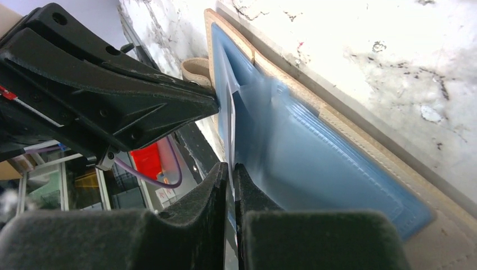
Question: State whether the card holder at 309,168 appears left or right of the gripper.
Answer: right

